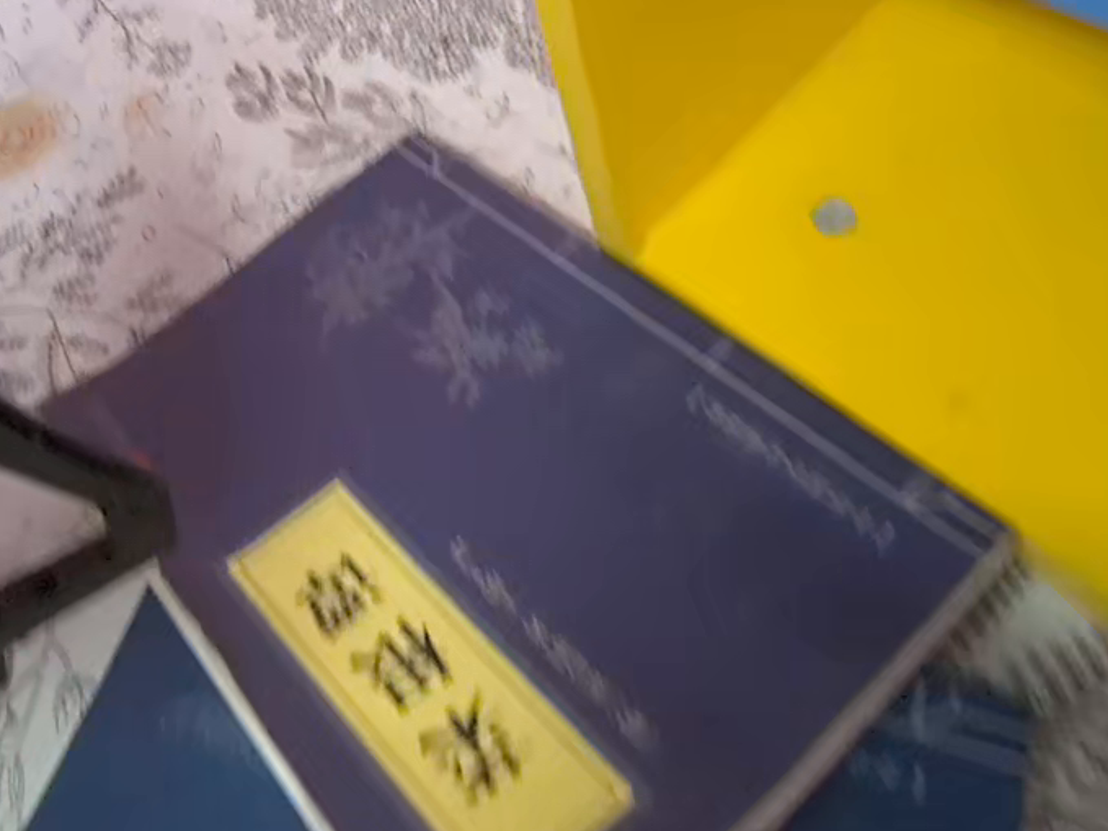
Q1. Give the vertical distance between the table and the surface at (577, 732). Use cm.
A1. 2.7

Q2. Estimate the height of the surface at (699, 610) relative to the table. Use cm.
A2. 1.8

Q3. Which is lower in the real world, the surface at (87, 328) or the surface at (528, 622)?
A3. surface at (87, 328)

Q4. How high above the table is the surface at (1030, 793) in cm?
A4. 0.0

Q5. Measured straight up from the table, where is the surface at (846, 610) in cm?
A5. 1.6

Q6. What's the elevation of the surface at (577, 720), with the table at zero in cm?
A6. 2.6

